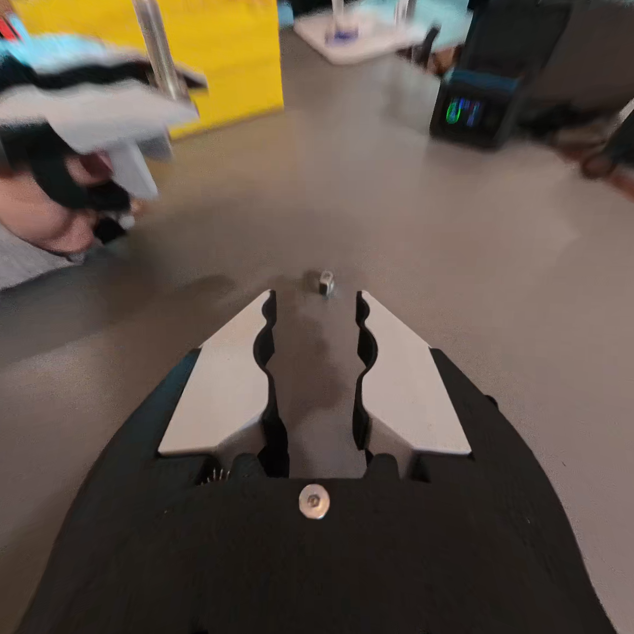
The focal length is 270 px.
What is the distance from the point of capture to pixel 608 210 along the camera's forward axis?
21.8 cm

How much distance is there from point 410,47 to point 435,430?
22.95 inches

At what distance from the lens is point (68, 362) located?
0.19 m

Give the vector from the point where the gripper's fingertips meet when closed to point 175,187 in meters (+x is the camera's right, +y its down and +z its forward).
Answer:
(-0.152, -0.126, 0.133)

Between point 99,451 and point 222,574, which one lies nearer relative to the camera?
point 222,574

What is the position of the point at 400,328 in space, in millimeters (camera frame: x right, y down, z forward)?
(33, 4, 104)

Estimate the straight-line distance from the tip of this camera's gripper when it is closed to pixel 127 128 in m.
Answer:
0.12

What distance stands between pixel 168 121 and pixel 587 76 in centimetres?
43.3

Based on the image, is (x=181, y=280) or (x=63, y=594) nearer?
(x=63, y=594)

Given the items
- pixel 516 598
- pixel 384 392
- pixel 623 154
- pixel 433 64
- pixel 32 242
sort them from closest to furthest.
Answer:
pixel 516 598
pixel 384 392
pixel 32 242
pixel 623 154
pixel 433 64

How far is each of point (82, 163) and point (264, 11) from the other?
26.0 centimetres

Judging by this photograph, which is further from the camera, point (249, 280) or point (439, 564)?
point (249, 280)

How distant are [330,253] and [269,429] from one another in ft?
0.57

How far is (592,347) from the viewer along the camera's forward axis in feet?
0.55

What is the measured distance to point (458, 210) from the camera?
9.22 inches

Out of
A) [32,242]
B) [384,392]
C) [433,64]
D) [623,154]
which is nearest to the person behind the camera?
[384,392]

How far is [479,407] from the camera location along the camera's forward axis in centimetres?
7.3

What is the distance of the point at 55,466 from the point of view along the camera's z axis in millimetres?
159

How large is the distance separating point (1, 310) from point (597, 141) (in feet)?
1.85

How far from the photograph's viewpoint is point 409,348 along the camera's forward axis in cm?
9.3

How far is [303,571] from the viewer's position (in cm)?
4.2

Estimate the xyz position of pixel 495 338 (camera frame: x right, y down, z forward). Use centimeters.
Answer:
(11.7, 1.4, 17.5)

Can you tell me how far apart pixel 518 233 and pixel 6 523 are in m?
0.39

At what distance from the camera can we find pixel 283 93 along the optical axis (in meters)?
0.37

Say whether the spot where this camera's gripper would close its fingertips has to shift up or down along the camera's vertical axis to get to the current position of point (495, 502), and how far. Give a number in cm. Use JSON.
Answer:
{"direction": "down", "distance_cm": 5.1}

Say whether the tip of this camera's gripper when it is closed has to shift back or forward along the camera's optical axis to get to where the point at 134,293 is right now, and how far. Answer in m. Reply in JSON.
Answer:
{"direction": "forward", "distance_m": 0.066}

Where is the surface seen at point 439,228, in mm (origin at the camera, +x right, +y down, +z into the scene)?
(104, -75, 226)
